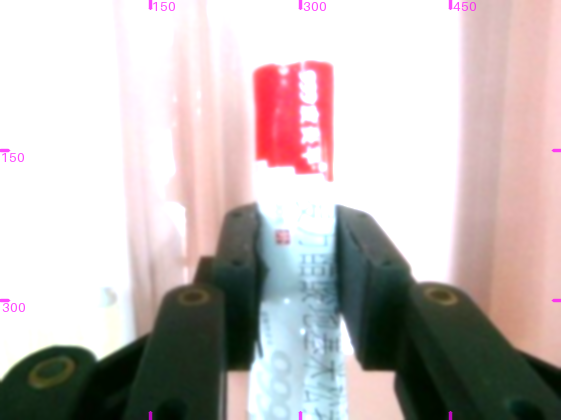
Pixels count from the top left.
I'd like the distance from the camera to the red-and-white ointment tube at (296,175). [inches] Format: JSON {"value_in": 3.1}
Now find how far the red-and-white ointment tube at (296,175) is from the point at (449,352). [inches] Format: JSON {"value_in": 1.6}
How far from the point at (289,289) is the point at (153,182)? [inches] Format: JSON {"value_in": 5.2}
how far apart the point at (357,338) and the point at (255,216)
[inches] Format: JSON {"value_in": 1.3}
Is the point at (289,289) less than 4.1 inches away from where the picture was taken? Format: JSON {"value": true}
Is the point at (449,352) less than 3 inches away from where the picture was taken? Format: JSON {"value": true}
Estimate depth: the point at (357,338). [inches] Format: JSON {"value_in": 2.9}
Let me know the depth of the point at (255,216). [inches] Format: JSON {"value_in": 3.4}
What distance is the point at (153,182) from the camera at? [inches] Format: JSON {"value_in": 7.5}
